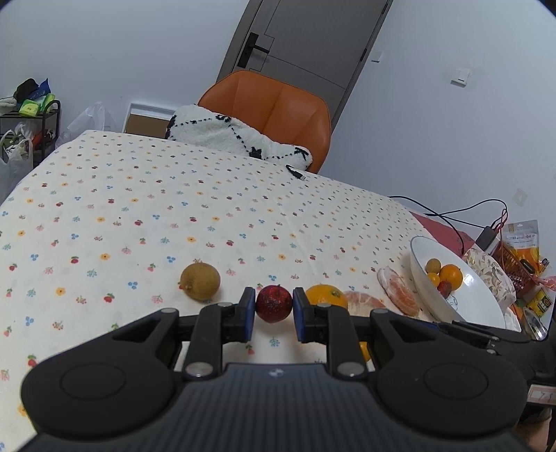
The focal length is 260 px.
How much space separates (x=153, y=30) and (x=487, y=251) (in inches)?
72.70

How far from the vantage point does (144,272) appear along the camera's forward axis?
0.566 feet

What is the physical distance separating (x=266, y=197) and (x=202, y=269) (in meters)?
0.194

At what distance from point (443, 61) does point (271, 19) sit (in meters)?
0.994

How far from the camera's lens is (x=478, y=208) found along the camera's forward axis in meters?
0.771

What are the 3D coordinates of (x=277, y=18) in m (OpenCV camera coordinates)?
(0.010, -1.273, 1.150)

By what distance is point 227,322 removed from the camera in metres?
0.101

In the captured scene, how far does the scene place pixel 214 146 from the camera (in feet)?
2.376

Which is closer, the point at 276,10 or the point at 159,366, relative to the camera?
the point at 159,366

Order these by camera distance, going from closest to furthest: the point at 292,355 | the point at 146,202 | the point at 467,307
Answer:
1. the point at 292,355
2. the point at 146,202
3. the point at 467,307

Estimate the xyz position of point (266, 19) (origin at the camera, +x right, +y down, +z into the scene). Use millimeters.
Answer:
(-54, -1250, 1142)

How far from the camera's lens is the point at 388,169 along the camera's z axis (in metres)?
1.244

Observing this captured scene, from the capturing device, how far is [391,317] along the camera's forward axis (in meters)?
0.090

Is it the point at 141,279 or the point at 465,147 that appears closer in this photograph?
the point at 141,279

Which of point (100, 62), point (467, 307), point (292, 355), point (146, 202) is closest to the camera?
point (292, 355)

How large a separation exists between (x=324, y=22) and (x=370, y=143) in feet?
2.848

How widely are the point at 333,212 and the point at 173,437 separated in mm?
377

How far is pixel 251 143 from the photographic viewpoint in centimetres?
76.7

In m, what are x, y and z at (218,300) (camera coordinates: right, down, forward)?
(-0.042, 0.050, 0.181)

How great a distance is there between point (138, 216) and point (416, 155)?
123.2 centimetres

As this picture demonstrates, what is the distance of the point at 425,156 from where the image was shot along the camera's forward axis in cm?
102.9

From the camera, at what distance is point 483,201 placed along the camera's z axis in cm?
75.1

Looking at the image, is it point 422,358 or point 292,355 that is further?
point 292,355
